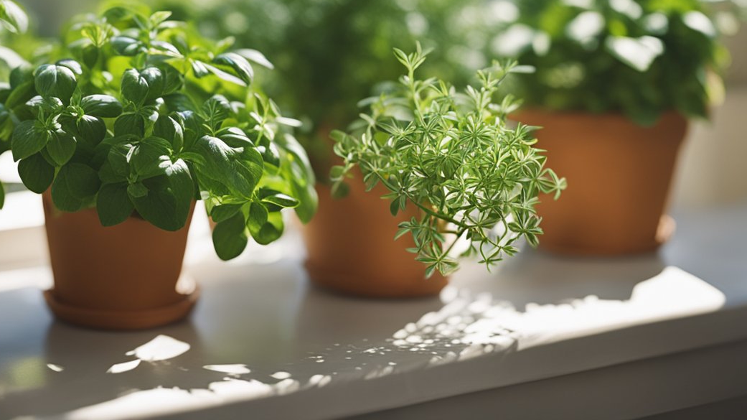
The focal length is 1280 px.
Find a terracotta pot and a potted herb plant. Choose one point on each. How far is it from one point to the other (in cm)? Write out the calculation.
Terracotta pot: pixel (607, 182), depth ≈ 112.7 cm
Potted herb plant: pixel (147, 161), depth ≈ 84.9 cm
Offset in the image plane ≈ 38.1 cm
Depth offset = 112.7 − 84.9 = 27.8 cm
Straight-line distance = √(offset in the image plane² + depth offset²) = √(38.1² + 27.8²) = 47.2 cm
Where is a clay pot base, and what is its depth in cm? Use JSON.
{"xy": [123, 316], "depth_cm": 95.2}
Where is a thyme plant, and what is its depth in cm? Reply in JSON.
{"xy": [449, 166], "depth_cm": 89.5}
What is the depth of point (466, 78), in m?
1.151
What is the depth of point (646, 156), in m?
1.120
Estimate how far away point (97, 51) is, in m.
0.924
